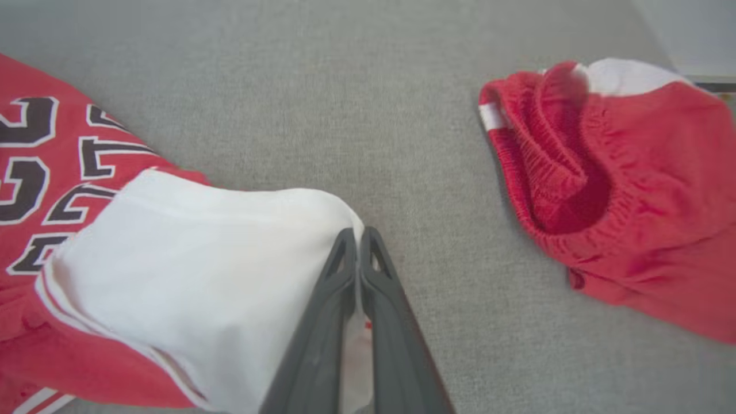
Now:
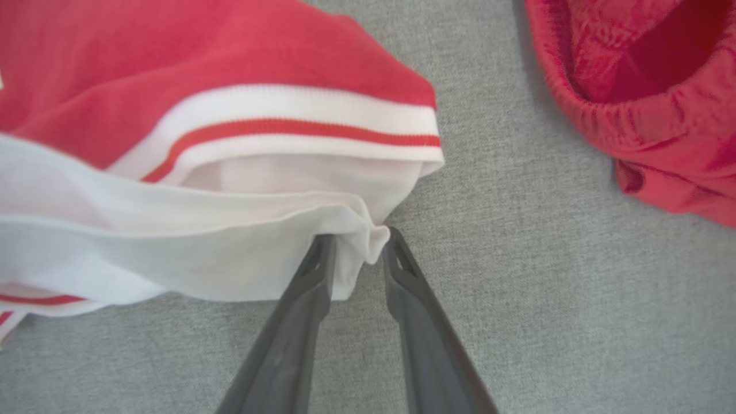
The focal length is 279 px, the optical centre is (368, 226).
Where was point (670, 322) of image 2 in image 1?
[625, 391]
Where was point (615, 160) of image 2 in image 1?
[567, 267]
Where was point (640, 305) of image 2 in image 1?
[599, 374]
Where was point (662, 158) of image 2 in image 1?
[595, 268]
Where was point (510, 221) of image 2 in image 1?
[499, 304]
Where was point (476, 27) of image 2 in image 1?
[473, 180]
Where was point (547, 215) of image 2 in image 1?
[523, 301]
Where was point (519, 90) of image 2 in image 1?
[500, 218]
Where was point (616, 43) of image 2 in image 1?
[555, 200]
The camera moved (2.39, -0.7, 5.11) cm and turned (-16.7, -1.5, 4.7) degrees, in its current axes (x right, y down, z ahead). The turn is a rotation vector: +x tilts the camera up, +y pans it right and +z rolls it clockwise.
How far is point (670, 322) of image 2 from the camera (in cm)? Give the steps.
In image 1: (625, 391)
Lens distortion: too large to triangulate
Estimated depth ≈ 11.6 cm
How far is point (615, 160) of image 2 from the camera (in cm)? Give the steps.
In image 1: (567, 267)
Lens distortion: small
Corrected for the turn = (567, 267) rotated by (16.7, 1.5, -4.7) degrees = (579, 168)
Parallax in x = 579 - 615 = -36 px
Pixels from centre = 579 - 368 = 211 px
Depth = (focal length · move right - pixels from centre · move ahead) / parallax = (279 · 2.39 - 211 · 5.11) / (-36) = (666.81 - 1078.21) / (-36) = -411.4 / (-36) = 11.4 cm
